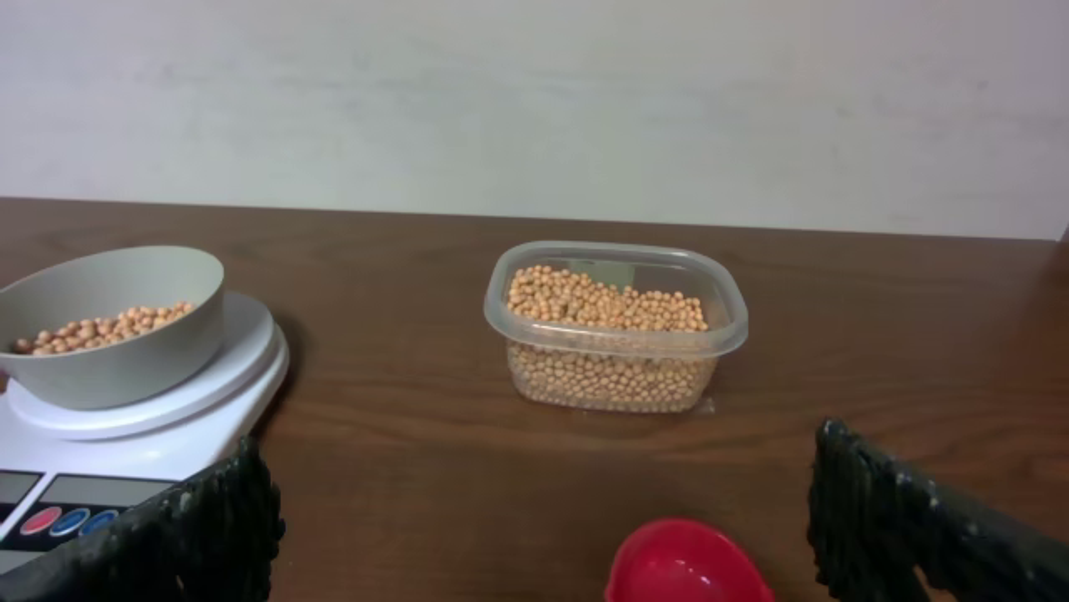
- What's nearer the camera in this picture, the red scoop or the scale?
- From the camera's viewpoint, the closer of the red scoop and the scale is the red scoop.
- Ignore everything else; how wide is the container at <585, 367>? Report lengths in centimeters.
- The width across the container at <585, 367> works out to 14.9 cm.
- Using depth, how far is the bowl at <87, 378> from the scale at <91, 460>? Report lengths in centimeters.
- As the crow flies, the bowl at <87, 378> to the scale at <91, 460> is 5.0 cm.
